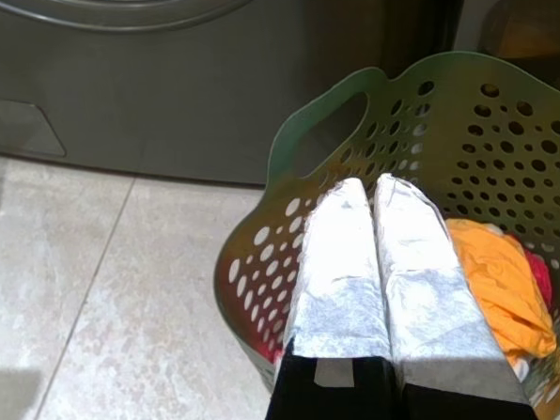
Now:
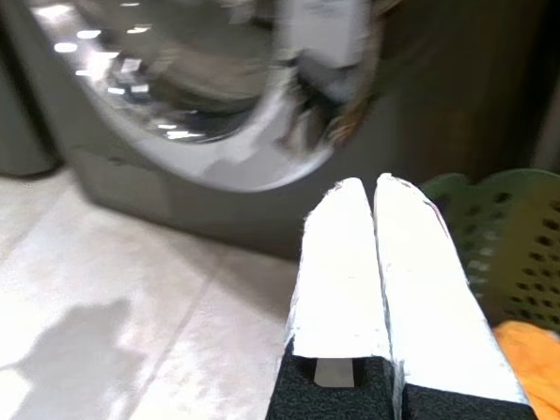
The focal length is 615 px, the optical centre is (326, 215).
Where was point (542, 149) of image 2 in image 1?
[465, 26]
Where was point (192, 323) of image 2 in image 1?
[105, 269]
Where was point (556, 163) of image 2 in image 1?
[481, 39]
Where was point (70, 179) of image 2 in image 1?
out of view
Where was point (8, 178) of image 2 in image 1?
out of view
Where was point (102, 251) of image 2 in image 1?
out of view
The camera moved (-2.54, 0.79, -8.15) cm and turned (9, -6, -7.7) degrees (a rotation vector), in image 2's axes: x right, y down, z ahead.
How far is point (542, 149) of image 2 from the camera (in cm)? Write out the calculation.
In image 1: (465, 26)
Lens distortion: small
Without the rotation = (465, 26) rotated by (-9, 6, 7.7) degrees = (547, 148)
Shift in x = 547 - 542 = 5 px, too small to triangulate
Estimated depth ~ 69.5 cm
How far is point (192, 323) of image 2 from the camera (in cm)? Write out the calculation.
In image 1: (105, 269)
Lens distortion: small
Without the rotation = (105, 269) rotated by (-9, 6, 7.7) degrees = (160, 339)
Shift in x = 160 - 192 = -32 px
Pixels from centre = 160 - 326 = -166 px
Depth = (focal length * move right - pixels from centre * move ahead) / shift = (615 * (-2.54) - (-166) * (-8.15)) / (-32) = (-1562.1 - 1352.9) / (-32) = -2915 / (-32) = 91.1 cm
